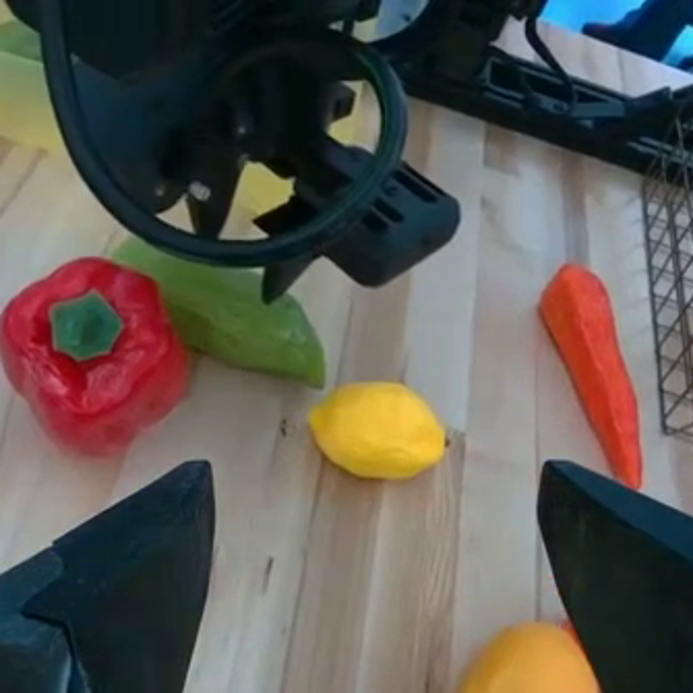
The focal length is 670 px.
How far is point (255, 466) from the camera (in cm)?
34.4
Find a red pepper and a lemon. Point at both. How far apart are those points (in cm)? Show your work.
Red pepper: pixel (92, 352), depth: about 27.2 cm
Lemon: pixel (377, 427), depth: about 32.5 cm
Difference across the image: about 12.5 cm
Depth difference = 32.5 - 27.2 = 5.3 cm
Straight-line distance = sqrt(difference across the image^2 + depth difference^2) = sqrt(12.5^2 + 5.3^2) = 13.6 cm
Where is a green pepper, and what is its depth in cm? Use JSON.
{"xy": [253, 334], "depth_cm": 35.3}
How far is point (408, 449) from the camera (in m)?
0.327
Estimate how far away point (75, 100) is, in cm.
18.2
